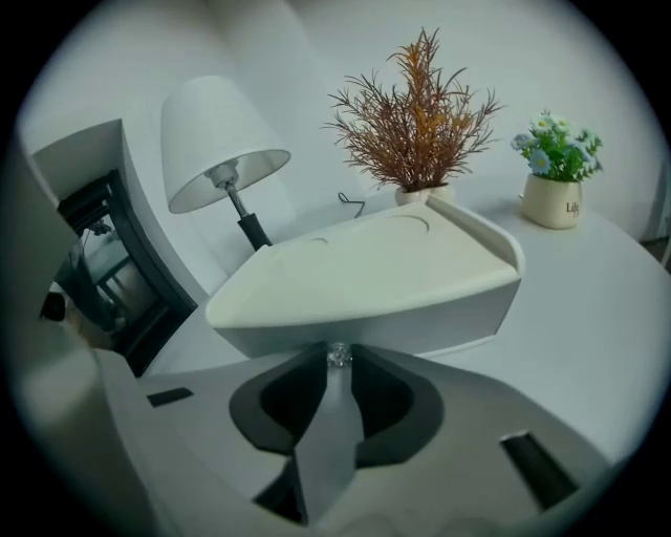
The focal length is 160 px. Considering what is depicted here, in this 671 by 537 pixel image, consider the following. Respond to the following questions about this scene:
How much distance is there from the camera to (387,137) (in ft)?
0.558

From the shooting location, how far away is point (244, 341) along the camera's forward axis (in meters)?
0.122

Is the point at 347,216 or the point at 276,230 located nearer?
the point at 347,216

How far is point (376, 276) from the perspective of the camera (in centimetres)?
9.5

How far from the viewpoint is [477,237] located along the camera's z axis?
0.284 ft

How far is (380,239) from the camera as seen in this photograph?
0.131 meters

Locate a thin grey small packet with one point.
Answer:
(329,425)

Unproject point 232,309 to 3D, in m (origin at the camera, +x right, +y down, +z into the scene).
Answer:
(-0.095, 0.040, 0.124)

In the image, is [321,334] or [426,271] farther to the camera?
[321,334]

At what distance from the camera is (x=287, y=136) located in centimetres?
60.1

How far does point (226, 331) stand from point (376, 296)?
126 millimetres

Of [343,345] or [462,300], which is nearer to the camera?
[462,300]

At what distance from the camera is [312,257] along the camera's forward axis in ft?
0.475

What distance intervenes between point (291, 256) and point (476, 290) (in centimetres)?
15.4

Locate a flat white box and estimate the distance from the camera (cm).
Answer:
[368,275], 9.8 cm

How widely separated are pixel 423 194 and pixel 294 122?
725mm

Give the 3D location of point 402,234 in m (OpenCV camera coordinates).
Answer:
(0.055, -0.026, 0.127)

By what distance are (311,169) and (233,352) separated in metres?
0.764

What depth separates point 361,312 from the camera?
0.278 ft
